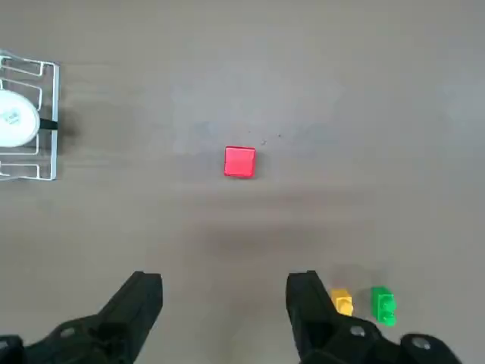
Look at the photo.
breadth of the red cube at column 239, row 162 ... 2in
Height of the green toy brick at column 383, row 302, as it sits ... 2in
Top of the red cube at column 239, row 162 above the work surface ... 2in
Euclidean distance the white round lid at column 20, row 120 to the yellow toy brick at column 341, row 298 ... 26in
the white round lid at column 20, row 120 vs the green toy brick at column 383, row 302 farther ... the green toy brick
